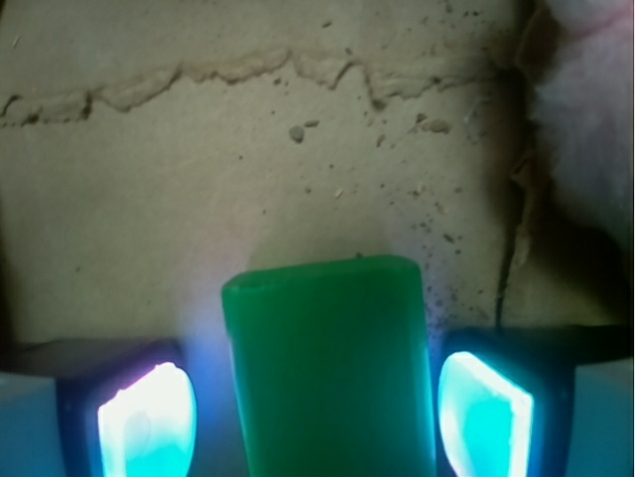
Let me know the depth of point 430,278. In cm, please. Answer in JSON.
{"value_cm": 6.4}
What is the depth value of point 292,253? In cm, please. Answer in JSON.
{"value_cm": 6.2}
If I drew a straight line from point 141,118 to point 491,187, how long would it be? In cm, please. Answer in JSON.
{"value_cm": 6.9}
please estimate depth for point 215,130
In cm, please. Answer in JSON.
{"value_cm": 6.1}
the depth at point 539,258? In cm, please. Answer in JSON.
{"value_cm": 6.5}
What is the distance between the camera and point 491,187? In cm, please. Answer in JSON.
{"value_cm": 6.3}
